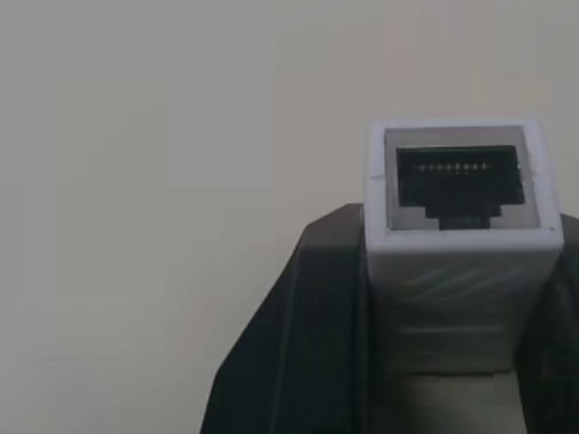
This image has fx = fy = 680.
Estimate the camera's range to the white coupler at pixel <460, 200>. Use centimetres.

~7.3 cm

Taking depth into account, what's the distance between the white coupler at pixel <460, 200> and point <246, 390> (centimetres)?

~3.0 cm

Figure out whether point <467, 419> or point <246, 390> is nearer the camera.

point <246, 390>

Along the viewing direction, how far away is point <246, 375> (centimetres)?

~6.5 cm

What's the z-distance of point <537, 152> from the camera (centimetres)?

~7.5 cm

